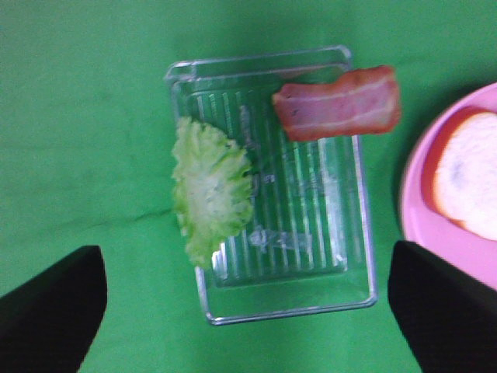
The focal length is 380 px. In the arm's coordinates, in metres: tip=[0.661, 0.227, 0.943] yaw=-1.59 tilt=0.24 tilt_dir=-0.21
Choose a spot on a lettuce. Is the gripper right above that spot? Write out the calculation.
Lettuce: at (213, 188)
Going straight down, the gripper lands at: (230, 176)
Gap right in the image ~ -0.015 m
Gap up in the image ~ -0.009 m
Image right, in the arm's axes = (cos(yaw), sin(yaw)) = (cos(-1.59), sin(-1.59)) = (-0.019, -1.000)
Image up, in the arm's axes = (-sin(yaw), cos(yaw)) = (1.000, -0.019)
Move = gap right * image right + gap up * image up = -0.015 * (-0.019, -1.000) + (-0.009) * (1.000, -0.019) = (-0.009, 0.015) m
New position = tip + move = (0.661, 0.227) + (-0.009, 0.015) = (0.652, 0.242) m
Distance to move = sqrt((-0.009)**2 + 0.015**2) = 0.017 m
Lined up (within 0.02 m)? 0.017 < 0.02, so yes
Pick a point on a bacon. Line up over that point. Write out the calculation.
Bacon: at (359, 104)
Going straight down, the gripper lands at: (230, 176)
Gap right in the image ~ 0.085 m
Gap up in the image ~ 0.060 m
Image right, in the arm's axes = (cos(yaw), sin(yaw)) = (cos(-1.59), sin(-1.59)) = (-0.019, -1.000)
Image up, in the arm's axes = (-sin(yaw), cos(yaw)) = (1.000, -0.019)
Move = gap right * image right + gap up * image up = 0.085 * (-0.019, -1.000) + 0.060 * (1.000, -0.019) = (0.058, -0.086) m
New position = tip + move = (0.661, 0.227) + (0.058, -0.086) = (0.719, 0.141) m
Distance to move = sqrt(0.058**2 + (-0.086)**2) = 0.104 m
Lined up to begin with (within 0.02 m)? 0.104 >= 0.02, so no
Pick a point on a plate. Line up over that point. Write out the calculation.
Plate: at (471, 252)
Going straight down, the gripper lands at: (230, 176)
Gap right in the image ~ 0.212 m
Gap up in the image ~ -0.063 m
Image right, in the arm's axes = (cos(yaw), sin(yaw)) = (cos(-1.59), sin(-1.59)) = (-0.019, -1.000)
Image up, in the arm's axes = (-sin(yaw), cos(yaw)) = (1.000, -0.019)
Move = gap right * image right + gap up * image up = 0.212 * (-0.019, -1.000) + (-0.063) * (1.000, -0.019) = (-0.067, -0.211) m
New position = tip + move = (0.661, 0.227) + (-0.067, -0.211) = (0.594, 0.016) m
Distance to move = sqrt((-0.067)**2 + (-0.211)**2) = 0.221 m
Lined up to begin with (within 0.02 m)? 0.221 >= 0.02, so no
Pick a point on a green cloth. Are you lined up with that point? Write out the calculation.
Green cloth: at (87, 126)
Going straight down, the gripper lands at: (230, 176)
Gap right in the image ~ -0.119 m
Gap up in the image ~ 0.040 m
Image right, in the arm's axes = (cos(yaw), sin(yaw)) = (cos(-1.59), sin(-1.59)) = (-0.019, -1.000)
Image up, in the arm's axes = (-sin(yaw), cos(yaw)) = (1.000, -0.019)
Move = gap right * image right + gap up * image up = -0.119 * (-0.019, -1.000) + 0.040 * (1.000, -0.019) = (0.042, 0.118) m
New position = tip + move = (0.661, 0.227) + (0.042, 0.118) = (0.703, 0.345) m
Distance to move = sqrt(0.042**2 + 0.118**2) = 0.125 m
Lined up (within 0.02 m)? 0.125 >= 0.02, so no
